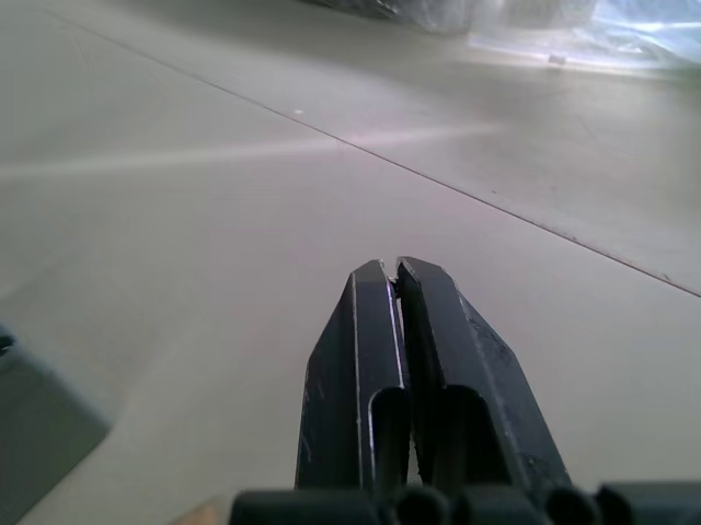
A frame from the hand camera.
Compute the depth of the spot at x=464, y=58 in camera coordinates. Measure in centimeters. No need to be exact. The depth is 39 centimeters.
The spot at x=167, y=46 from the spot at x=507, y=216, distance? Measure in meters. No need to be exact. The distance is about 0.36 meters.
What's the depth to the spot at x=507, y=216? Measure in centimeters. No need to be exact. Roughly 24 centimeters from the viewpoint.
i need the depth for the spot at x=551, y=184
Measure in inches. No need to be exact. Depth: 10 inches.
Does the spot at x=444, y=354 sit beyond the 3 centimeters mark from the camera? yes
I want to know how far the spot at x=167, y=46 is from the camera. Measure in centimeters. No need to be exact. 41 centimeters from the camera.
